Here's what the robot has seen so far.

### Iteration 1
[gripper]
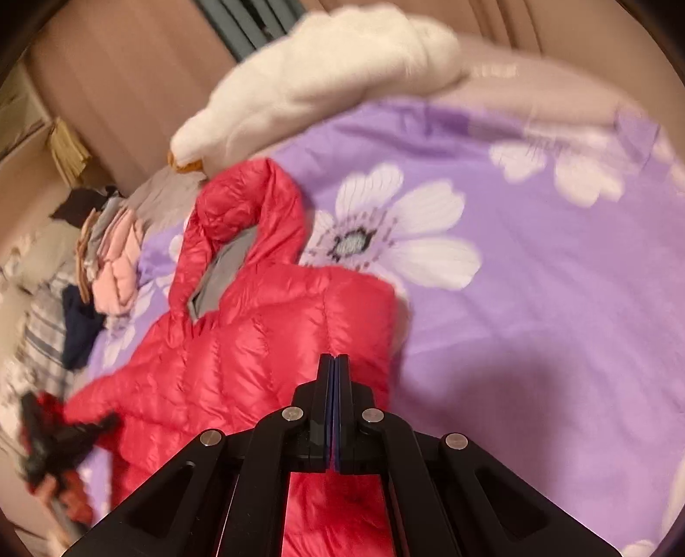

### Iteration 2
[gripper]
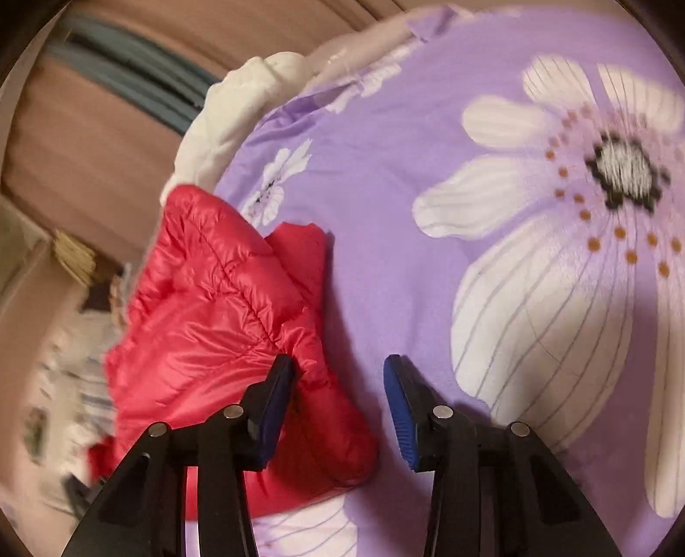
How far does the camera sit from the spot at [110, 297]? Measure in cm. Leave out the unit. 66.8
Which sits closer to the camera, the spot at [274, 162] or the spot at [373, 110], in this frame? spot at [373, 110]
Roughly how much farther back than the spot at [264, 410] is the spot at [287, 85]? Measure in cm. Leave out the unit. 38.9
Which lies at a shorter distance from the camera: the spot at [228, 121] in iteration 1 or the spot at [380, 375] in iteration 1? spot at [380, 375] in iteration 1
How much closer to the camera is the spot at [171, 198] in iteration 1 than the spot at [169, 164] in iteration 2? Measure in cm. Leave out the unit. 45.7
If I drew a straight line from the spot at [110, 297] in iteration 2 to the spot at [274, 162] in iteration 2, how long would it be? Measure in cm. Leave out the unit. 75.1
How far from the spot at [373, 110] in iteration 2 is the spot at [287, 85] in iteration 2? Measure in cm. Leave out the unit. 30.5
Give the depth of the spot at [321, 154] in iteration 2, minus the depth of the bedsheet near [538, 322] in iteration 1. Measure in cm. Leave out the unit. 19.8
